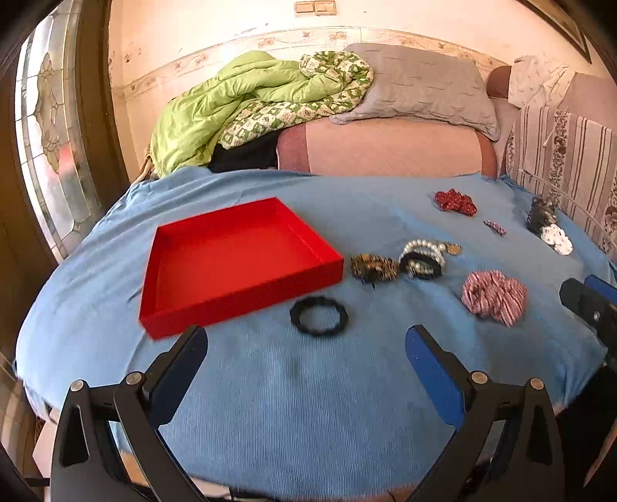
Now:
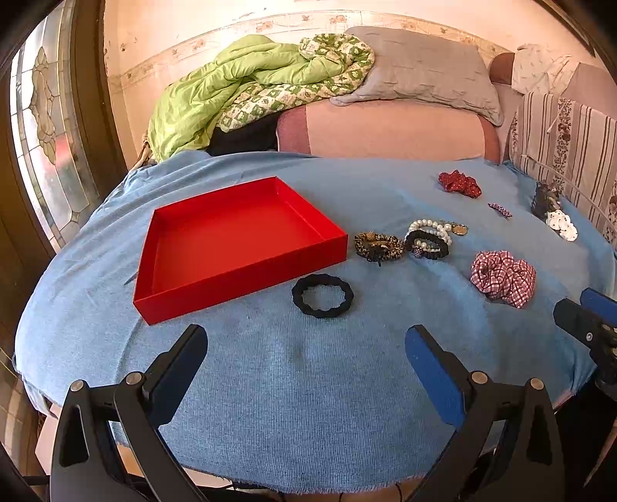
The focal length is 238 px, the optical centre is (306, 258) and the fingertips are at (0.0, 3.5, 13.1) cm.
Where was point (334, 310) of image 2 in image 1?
[330, 330]
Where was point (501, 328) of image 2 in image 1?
[491, 346]
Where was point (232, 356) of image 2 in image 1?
[233, 371]
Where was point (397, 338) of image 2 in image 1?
[389, 358]
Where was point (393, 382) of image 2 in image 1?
[384, 397]
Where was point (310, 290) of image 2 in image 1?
[307, 311]
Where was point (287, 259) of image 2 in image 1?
[285, 280]
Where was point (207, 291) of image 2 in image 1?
[209, 310]
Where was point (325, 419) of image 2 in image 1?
[320, 431]
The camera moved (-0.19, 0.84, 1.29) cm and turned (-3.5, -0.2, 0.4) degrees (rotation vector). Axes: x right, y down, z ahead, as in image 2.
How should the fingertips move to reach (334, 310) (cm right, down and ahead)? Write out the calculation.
In image 1: (330, 330)
Lens distortion: small
With the camera's turn undone = (330, 330) rotated by (3.5, 0.2, -0.4) degrees = (331, 314)
Parallax in y = 314 − 310 = 4 px, too small to triangulate
Estimated depth ≈ 20.8 cm
Right of the camera = (x − centre x) × depth ÷ focal length = (334 − 306) × 20.8 ÷ 238 = 2.4 cm
Down from the camera = (y − centre y) × depth ÷ focal length = (310 − 258) × 20.8 ÷ 238 = 4.5 cm
From the fingertips = (right, down, depth) − fingertips = (2.4, 4.5, 20.8) − (0.0, 3.5, 13.1) = (2.4, 1.0, 7.7) cm
Is that point where the fingertips would close? no
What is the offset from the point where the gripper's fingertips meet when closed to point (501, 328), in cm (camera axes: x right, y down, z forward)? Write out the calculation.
In image 1: (491, 346)
Lens distortion: too large to triangulate
Estimated depth ≈ 15.9 cm
Right of the camera ≈ 18.2 cm
Down from the camera ≈ 6.6 cm
From the fingertips = (right, down, depth) − fingertips = (18.2, 6.6, 15.9) − (0.0, 3.5, 13.1) = (18.2, 3.1, 2.8) cm
Is that point where the fingertips would close? no
